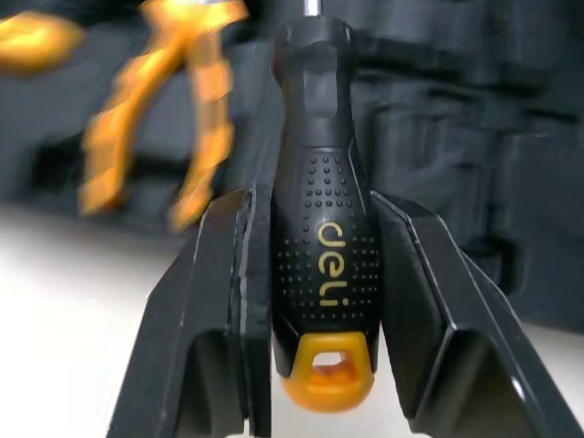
Question: Do you think the surface at 396,150 or the screwdriver at 322,178 is closer to the camera?
Answer: The screwdriver at 322,178 is the nearer one.

Question: Do you think the surface at 60,276 or the surface at 456,384 is closer to the camera?
Answer: The surface at 456,384 is the nearer one.

Question: Do you think the surface at 323,389 or the surface at 375,45 is closer to the camera?
Answer: The surface at 323,389 is the nearer one.

Question: distance camera the surface at 215,58
Answer: About 15.8 centimeters from the camera.

Question: What depth does the camera see the surface at 476,176 at?
Answer: Approximately 14.8 centimeters.

